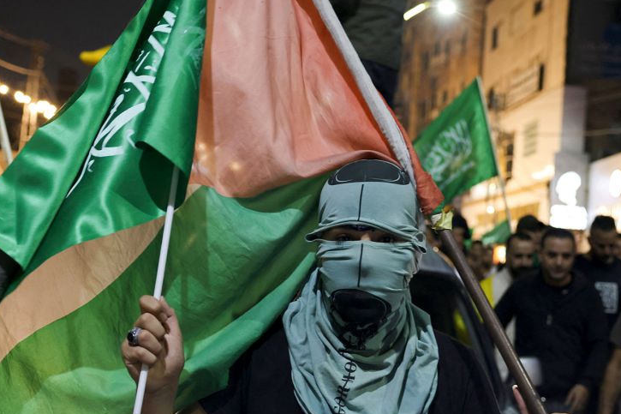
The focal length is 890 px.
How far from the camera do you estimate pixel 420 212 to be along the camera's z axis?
2.84 m

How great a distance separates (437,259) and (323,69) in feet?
5.36

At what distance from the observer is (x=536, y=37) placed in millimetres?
37372

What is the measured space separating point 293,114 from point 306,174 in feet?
0.73

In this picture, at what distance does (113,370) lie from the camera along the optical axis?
2.51 m

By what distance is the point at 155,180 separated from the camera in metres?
2.53

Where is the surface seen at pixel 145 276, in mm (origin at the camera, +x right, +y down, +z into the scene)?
(-482, 202, 2575)

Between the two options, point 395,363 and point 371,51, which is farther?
point 371,51

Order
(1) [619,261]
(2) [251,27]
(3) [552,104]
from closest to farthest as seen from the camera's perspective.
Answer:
(2) [251,27]
(1) [619,261]
(3) [552,104]

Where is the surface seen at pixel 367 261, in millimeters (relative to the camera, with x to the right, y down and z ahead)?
(146, 142, 2296)

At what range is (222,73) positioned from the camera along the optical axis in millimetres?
2755

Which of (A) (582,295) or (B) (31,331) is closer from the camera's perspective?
(B) (31,331)

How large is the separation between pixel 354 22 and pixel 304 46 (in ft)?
9.42

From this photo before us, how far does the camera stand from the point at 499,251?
29.0 m

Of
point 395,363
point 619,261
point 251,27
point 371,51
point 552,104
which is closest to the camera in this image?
point 395,363

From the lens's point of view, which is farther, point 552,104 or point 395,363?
point 552,104

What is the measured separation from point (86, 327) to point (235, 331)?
1.41 ft

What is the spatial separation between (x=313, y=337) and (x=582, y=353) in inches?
166

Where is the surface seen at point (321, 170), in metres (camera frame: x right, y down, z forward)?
(0.03, -0.11, 2.74)

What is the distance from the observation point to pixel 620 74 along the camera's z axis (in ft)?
113

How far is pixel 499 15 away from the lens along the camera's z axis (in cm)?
4392

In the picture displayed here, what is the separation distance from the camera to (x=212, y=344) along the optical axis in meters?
2.53

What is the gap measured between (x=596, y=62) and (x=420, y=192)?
33.7 m
